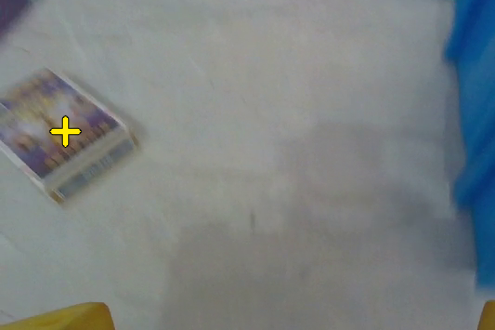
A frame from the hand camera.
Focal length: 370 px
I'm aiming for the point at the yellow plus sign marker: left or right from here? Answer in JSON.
{"estimate": "left"}
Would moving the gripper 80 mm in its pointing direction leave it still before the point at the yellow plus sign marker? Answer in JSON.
{"estimate": true}
